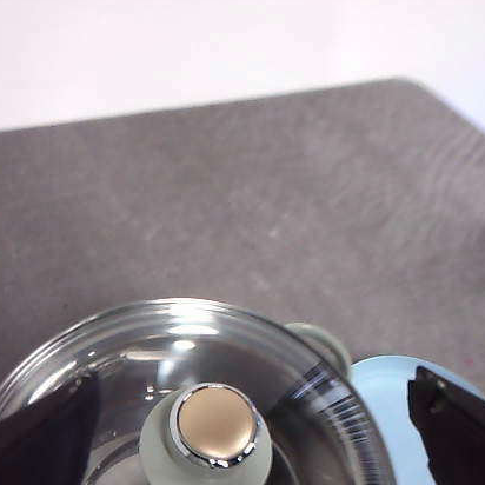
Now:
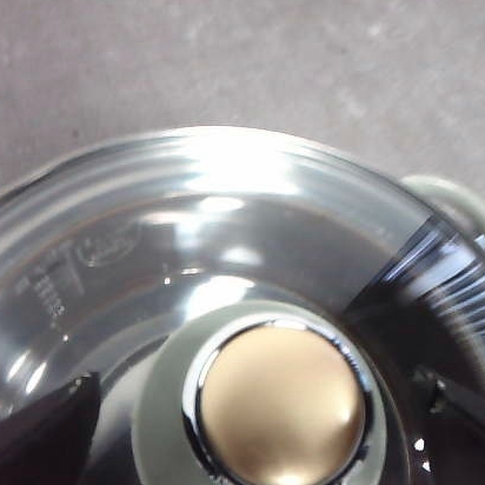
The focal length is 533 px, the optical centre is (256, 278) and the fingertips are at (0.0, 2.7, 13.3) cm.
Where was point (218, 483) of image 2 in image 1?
[188, 458]
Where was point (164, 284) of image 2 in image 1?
[147, 399]
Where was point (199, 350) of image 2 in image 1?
[176, 399]
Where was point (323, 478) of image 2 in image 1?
[236, 452]
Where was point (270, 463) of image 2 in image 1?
[212, 445]
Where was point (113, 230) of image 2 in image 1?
[115, 358]
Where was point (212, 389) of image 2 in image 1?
[184, 415]
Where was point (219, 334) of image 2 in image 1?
[185, 392]
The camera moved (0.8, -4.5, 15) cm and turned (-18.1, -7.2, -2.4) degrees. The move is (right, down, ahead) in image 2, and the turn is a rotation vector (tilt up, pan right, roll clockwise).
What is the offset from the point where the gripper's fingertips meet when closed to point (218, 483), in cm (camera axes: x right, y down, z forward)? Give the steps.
Same point in image 1: (188, 458)
Lens distortion: small
Corrected for the turn = (188, 458) rotated by (18.1, 7.2, 2.4) degrees = (254, 281)
Disparity in y = 281 − 483 = -202 px
Pixels from centre = 281 − 278 = 3 px
Depth = (focal length × move down − pixels from centre × move ahead) / disparity = (533 × (-4.5) − 3 × 15) / (-202) = (-2398.5 − 45) / (-202) = -2443.5 / (-202) = 12.1 cm
Right of the camera = (x − centre x) × depth / focal length = (218 − 256) × 12.1 / 533 = -0.9 cm
Down from the camera = (y − centre y) × depth / focal length = (483 − 278) × 12.1 / 533 = 4.7 cm
From the fingertips = (right, down, depth) − fingertips = (-0.9, 4.7, 12.1) − (0.0, 2.7, 13.3) = (-0.9, 2.0, -1.2) cm
Is that point where the fingertips would close? maybe
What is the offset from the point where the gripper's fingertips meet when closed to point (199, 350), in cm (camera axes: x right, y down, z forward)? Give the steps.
Same point in image 1: (176, 399)
Lens distortion: small
Corrected for the turn = (176, 399) rotated by (18.1, 7.2, 2.4) degrees = (244, 226)
Disparity in y = 226 − 350 = -124 px
Pixels from centre = 226 − 278 = -52 px
Depth = (focal length × move down − pixels from centre × move ahead) / disparity = (533 × (-4.5) − (-52) × 15) / (-124) = (-2398.5 − (-780)) / (-124) = -1618.5 / (-124) = 13.1 cm
Right of the camera = (x − centre x) × depth / focal length = (199 − 256) × 13.1 / 533 = -1.4 cm
Down from the camera = (y − centre y) × depth / focal length = (350 − 278) × 13.1 / 533 = 1.8 cm
From the fingertips = (right, down, depth) − fingertips = (-1.4, 1.8, 13.1) − (0.0, 2.7, 13.3) = (-1.4, -0.9, -0.2) cm
Is that point where the fingertips would close? yes
